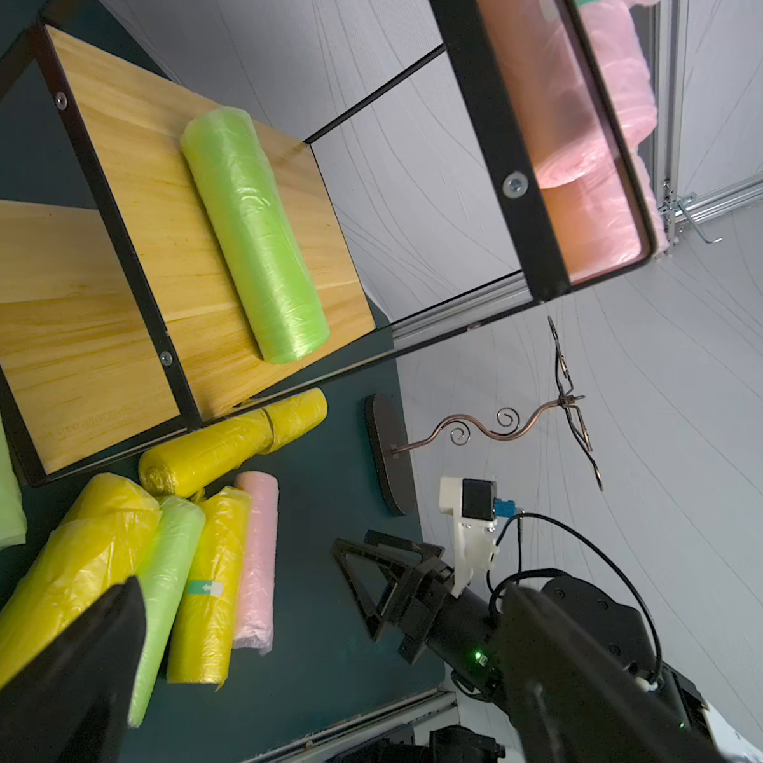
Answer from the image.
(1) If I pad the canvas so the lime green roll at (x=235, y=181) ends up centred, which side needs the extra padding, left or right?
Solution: left
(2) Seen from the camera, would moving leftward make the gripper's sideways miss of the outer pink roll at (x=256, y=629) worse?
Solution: no
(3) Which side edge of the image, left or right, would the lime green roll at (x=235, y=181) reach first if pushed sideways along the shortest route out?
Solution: left
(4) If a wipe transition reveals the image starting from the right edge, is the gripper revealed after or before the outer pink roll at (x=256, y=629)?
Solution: before
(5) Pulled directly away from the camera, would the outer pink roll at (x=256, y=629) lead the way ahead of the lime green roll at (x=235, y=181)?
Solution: yes
